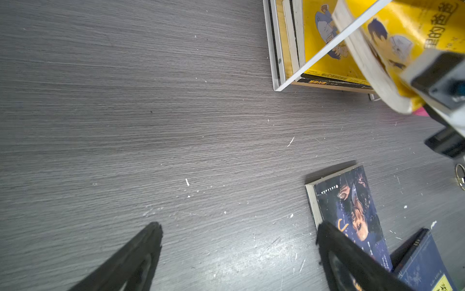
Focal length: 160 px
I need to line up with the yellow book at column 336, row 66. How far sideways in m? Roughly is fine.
right: 0.17m
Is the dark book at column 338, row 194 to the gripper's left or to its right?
right
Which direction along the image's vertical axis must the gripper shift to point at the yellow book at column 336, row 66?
up
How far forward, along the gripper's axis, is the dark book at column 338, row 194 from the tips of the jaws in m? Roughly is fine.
around 0.15m
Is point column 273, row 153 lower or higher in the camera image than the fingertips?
higher
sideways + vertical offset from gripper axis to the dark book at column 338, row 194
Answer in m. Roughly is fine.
right: 0.18m; down: 0.12m
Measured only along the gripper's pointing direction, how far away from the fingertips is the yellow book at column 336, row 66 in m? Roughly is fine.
around 0.24m
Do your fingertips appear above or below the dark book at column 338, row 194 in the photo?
below
